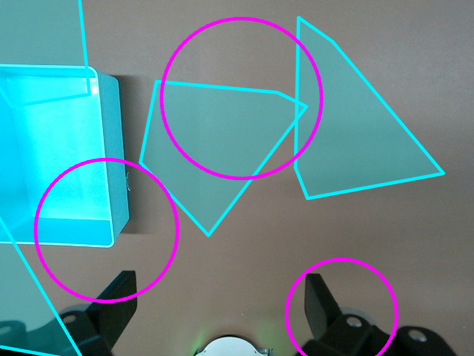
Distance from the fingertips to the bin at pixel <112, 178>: 436mm.
